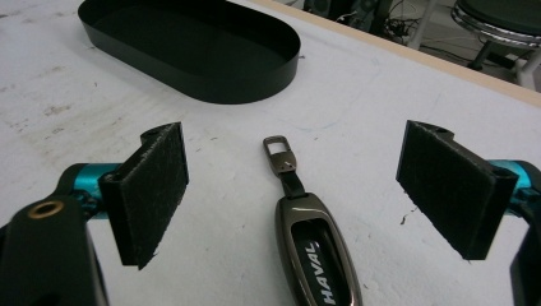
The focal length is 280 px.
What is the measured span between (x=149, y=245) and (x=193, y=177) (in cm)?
13.8

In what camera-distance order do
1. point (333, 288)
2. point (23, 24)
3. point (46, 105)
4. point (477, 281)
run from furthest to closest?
point (23, 24)
point (46, 105)
point (477, 281)
point (333, 288)

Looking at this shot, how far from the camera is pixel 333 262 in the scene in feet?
0.53

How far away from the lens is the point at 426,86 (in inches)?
12.65

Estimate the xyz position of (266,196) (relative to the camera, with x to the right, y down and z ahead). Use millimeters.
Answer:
(-3, 33, 207)

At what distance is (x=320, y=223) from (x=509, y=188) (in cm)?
11.8

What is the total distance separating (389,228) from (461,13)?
0.98 meters

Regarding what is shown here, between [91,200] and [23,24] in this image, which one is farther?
[23,24]

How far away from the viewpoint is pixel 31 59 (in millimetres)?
312

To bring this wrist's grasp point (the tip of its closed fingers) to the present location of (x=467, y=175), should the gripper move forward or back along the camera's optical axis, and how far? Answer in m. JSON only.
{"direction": "back", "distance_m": 0.037}

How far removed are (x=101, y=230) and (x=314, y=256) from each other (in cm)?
13.9

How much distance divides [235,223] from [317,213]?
0.06 meters

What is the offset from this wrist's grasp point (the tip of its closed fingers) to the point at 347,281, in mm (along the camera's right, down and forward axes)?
(34, 64, 38)

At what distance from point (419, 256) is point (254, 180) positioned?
0.412ft

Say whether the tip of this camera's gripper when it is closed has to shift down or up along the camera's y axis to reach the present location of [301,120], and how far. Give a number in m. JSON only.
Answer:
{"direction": "up", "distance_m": 0.038}

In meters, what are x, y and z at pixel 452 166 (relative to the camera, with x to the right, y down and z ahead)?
(0.054, 0.004, 0.082)

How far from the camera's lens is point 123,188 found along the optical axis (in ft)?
0.22

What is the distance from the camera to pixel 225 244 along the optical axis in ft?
0.59

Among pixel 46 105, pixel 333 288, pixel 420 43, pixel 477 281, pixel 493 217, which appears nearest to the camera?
pixel 493 217

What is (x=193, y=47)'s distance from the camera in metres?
0.34

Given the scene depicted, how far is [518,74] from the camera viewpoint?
1.44m

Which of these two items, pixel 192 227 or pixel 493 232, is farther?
pixel 192 227

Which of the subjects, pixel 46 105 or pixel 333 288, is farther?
pixel 46 105

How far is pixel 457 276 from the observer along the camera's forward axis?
17.6cm

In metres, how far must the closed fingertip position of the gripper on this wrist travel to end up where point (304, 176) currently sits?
0.11

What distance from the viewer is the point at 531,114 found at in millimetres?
295

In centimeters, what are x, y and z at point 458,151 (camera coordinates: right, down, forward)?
(5.5, 0.0, 8.0)
